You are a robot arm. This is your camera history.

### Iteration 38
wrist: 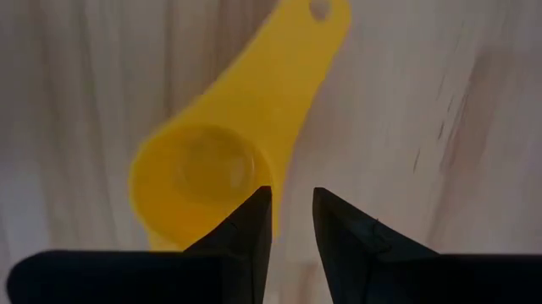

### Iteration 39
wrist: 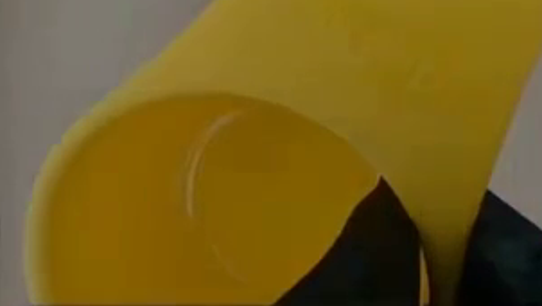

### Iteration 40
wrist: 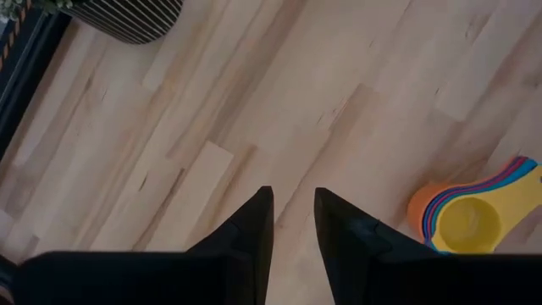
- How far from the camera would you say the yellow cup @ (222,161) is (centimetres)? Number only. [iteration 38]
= 14.3
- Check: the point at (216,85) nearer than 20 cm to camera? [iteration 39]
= yes
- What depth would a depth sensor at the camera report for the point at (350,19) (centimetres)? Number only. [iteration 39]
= 7.5
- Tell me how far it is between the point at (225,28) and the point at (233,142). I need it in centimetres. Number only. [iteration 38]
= 5.4
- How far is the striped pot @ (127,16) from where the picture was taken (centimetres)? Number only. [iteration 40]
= 29.8
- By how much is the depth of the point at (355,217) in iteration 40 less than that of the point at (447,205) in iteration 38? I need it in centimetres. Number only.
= 8.8
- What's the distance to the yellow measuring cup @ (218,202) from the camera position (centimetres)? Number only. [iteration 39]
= 13.1
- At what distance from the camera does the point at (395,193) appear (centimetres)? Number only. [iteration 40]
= 35.1
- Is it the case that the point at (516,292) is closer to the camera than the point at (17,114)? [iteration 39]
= yes
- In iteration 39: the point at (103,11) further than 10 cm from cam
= yes
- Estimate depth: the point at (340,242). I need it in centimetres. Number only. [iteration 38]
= 7.8
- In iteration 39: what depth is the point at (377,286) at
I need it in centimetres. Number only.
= 6.3
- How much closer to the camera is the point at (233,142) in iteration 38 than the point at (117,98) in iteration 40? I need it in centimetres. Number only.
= 23.6
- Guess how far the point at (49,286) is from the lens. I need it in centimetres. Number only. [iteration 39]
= 10.4
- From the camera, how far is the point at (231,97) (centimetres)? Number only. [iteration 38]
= 13.3
